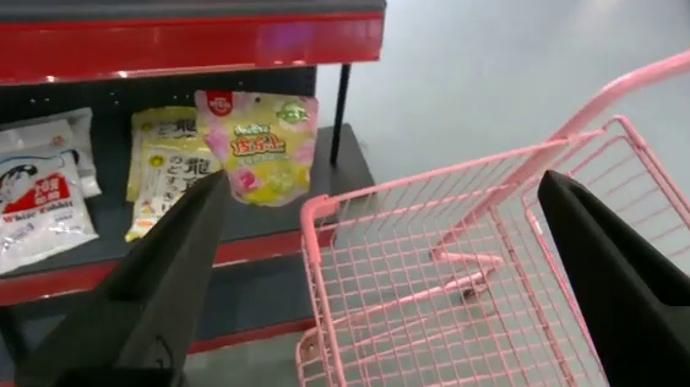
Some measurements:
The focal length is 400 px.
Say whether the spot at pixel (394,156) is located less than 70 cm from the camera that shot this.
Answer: nope
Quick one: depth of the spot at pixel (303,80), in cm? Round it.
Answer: 77 cm
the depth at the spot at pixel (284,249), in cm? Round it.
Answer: 69 cm
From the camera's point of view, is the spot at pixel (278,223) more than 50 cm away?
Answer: yep
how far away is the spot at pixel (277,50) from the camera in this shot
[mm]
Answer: 354 mm
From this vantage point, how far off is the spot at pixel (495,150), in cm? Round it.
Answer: 147 cm
